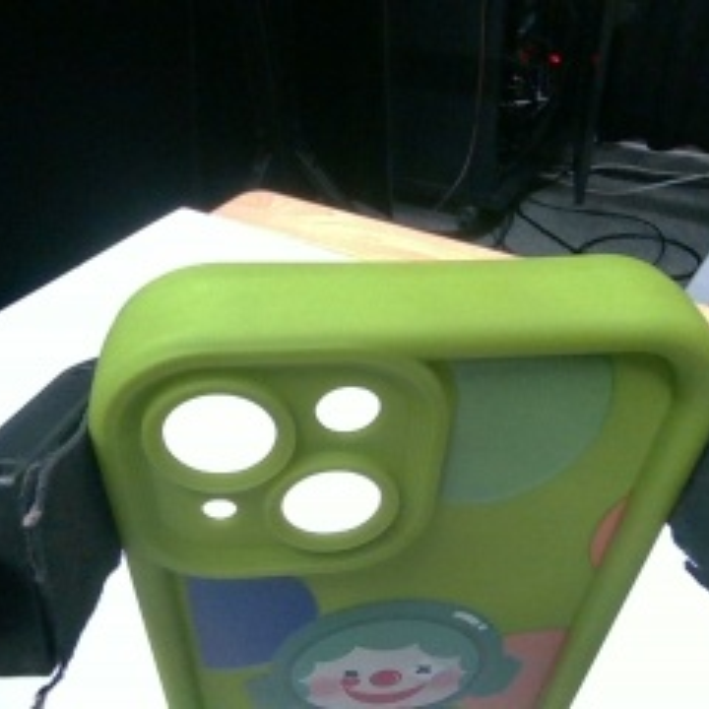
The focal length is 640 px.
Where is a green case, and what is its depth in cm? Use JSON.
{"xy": [397, 435], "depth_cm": 7.4}
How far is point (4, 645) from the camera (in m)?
0.069
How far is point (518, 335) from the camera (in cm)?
6.7
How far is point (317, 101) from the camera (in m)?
1.552
